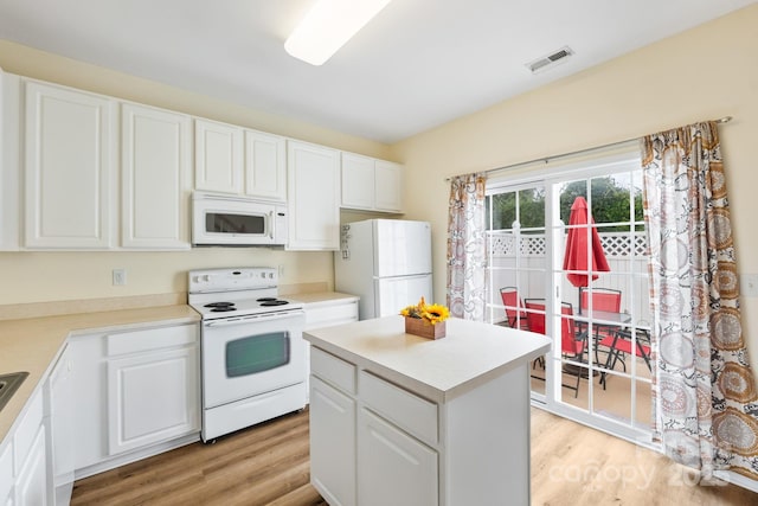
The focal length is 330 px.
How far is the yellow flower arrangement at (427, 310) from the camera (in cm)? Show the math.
Endpoints: (403, 307), (447, 319)
Actual span ≈ 22.5 cm
Apparent span = √((447 - 403)² + (319 - 307)²) = 46 px
Depth = focal length × actual span / apparent span = 330 × 22.5 / 46 = 161.4 cm
